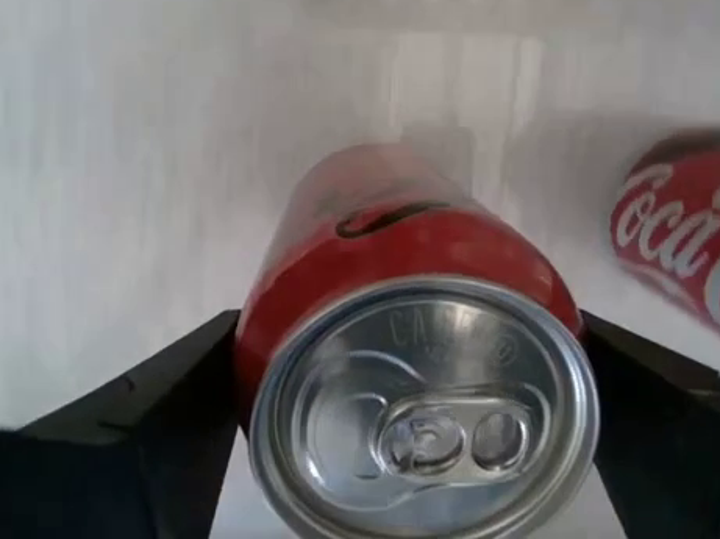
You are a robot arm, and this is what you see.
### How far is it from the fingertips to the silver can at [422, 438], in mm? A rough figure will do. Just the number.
31

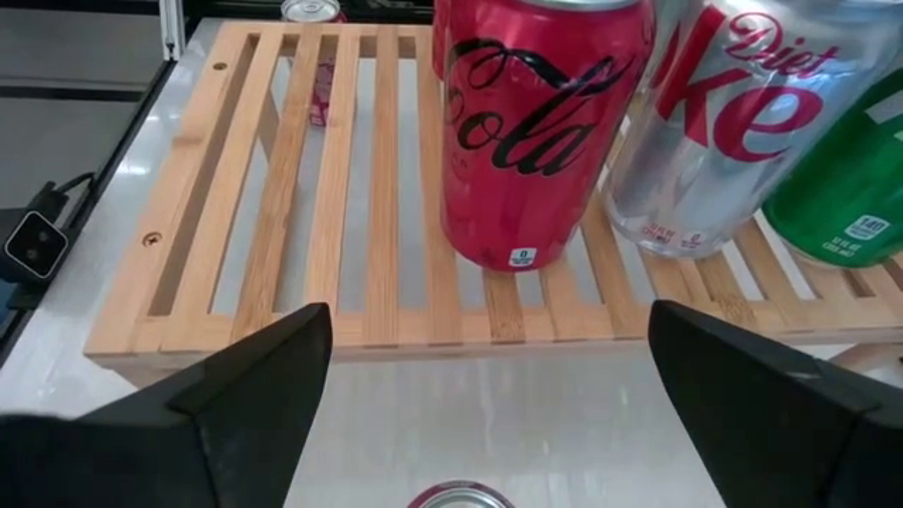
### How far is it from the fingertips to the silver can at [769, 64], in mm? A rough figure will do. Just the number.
121

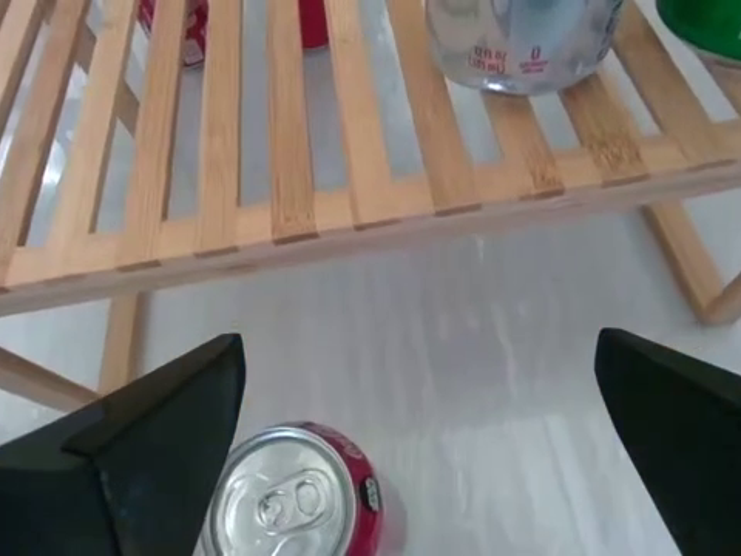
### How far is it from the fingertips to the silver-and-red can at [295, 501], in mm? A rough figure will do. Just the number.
88

